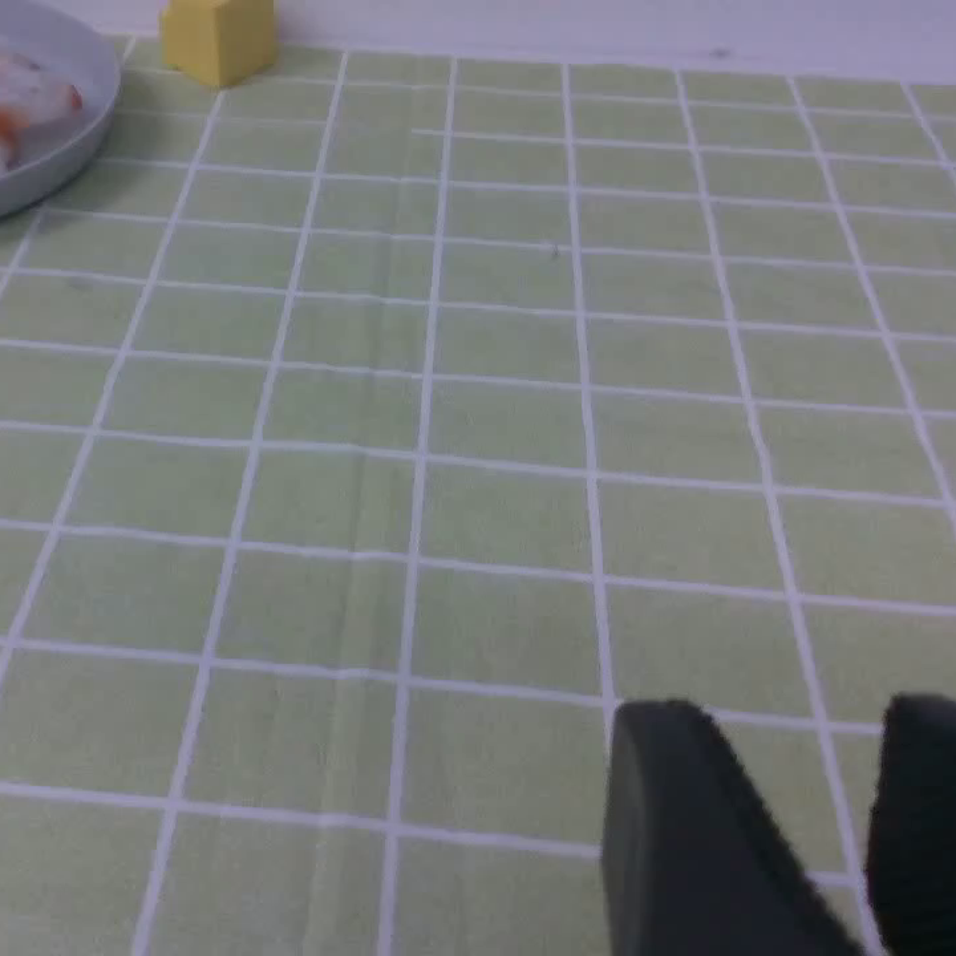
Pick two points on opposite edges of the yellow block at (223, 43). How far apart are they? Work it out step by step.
Physical size ≈ 4.9 cm
Opposite edges: (161, 43), (276, 43)
Apparent size = 276 - 161 = 115 px
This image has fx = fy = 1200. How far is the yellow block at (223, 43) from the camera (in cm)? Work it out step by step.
Depth = focal length × physical size / apparent size = 1200 × 4.9 / 115 = 51.1 cm
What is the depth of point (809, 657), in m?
0.289
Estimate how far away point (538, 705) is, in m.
0.278
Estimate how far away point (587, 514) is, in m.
0.324
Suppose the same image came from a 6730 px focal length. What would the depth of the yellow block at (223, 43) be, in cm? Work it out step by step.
Depth = focal length × physical size / apparent size = 6730 × 4.9 / 115 = 286.8 cm
